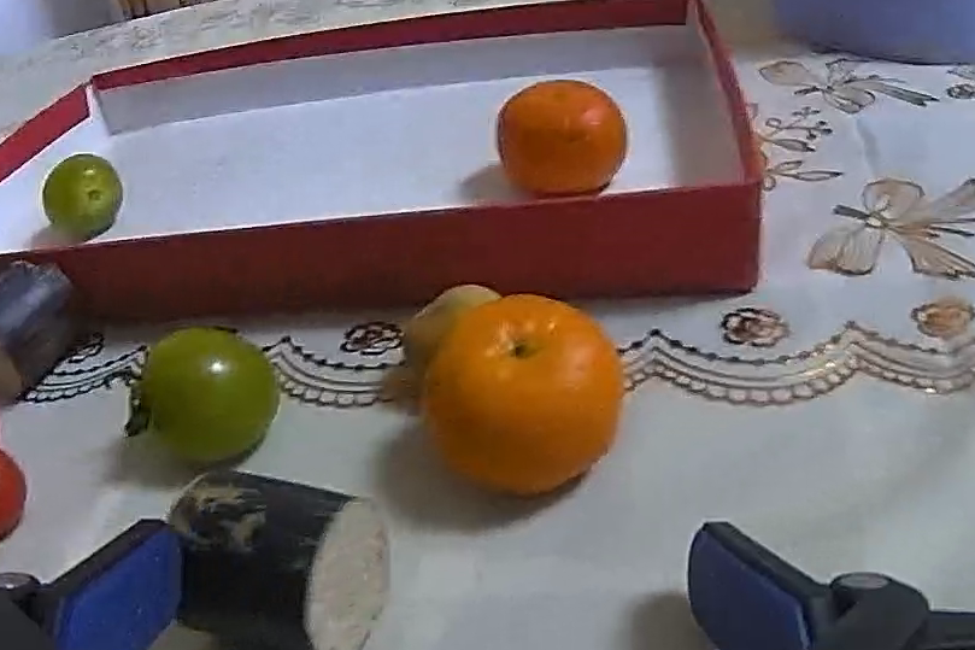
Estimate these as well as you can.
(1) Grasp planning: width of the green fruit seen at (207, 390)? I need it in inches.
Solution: 1.4 in.
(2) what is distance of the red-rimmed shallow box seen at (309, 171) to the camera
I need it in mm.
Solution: 366 mm.
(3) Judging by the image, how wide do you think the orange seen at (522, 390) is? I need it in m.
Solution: 0.042 m.
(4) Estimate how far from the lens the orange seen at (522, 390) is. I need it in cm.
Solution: 18.2 cm.
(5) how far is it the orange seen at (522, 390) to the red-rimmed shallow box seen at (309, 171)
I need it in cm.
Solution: 21.0 cm.
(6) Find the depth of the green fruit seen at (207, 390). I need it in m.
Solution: 0.212 m.
